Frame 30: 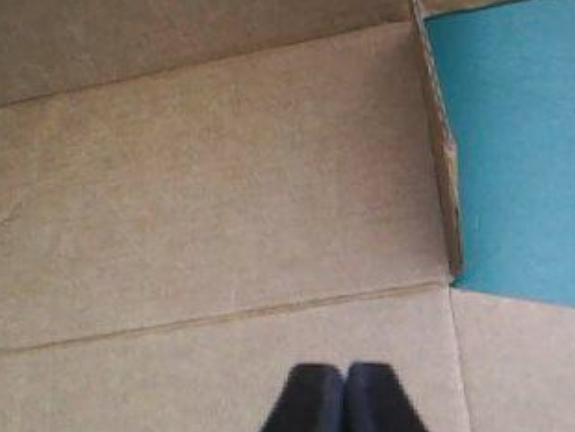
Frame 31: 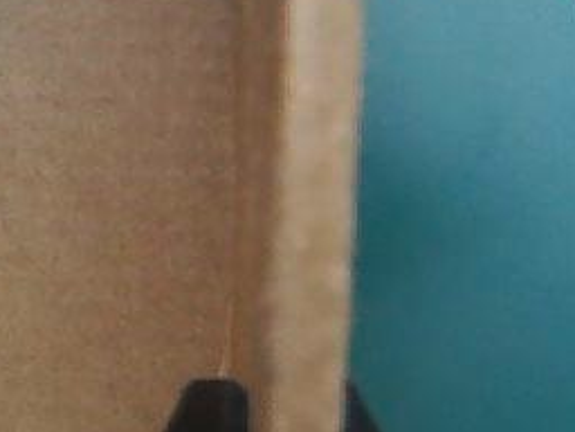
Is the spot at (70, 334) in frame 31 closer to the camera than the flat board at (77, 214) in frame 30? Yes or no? yes
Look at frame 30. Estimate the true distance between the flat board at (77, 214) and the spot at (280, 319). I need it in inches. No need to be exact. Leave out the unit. 4
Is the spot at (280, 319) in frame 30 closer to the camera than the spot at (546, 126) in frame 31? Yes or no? no
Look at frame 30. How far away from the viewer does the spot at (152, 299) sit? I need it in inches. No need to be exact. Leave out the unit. 13
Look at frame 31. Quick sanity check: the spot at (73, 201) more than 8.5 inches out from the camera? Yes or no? no
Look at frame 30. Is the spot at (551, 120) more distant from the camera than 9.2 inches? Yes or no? yes
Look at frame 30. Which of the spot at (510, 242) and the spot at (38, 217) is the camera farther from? spot at (38, 217)
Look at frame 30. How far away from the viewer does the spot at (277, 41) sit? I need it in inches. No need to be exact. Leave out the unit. 13
